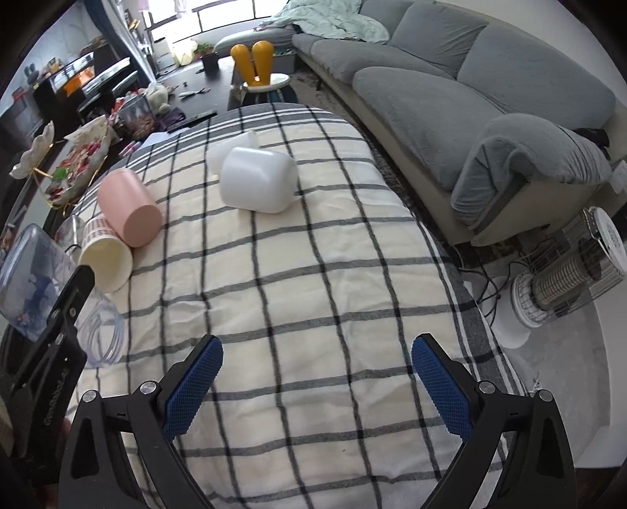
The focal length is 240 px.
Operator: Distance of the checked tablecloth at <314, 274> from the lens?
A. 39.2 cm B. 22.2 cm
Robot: B. 22.2 cm
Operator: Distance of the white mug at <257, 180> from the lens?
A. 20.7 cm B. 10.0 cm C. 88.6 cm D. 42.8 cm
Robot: A. 20.7 cm
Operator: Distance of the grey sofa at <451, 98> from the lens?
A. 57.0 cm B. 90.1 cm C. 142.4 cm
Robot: A. 57.0 cm
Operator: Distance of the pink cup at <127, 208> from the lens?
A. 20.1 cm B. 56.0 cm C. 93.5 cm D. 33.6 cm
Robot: A. 20.1 cm
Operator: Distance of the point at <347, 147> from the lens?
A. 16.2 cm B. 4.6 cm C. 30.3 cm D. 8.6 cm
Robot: C. 30.3 cm
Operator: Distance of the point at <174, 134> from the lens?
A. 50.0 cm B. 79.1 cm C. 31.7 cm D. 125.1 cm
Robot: A. 50.0 cm
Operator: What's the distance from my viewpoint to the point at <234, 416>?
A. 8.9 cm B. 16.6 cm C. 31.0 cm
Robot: B. 16.6 cm
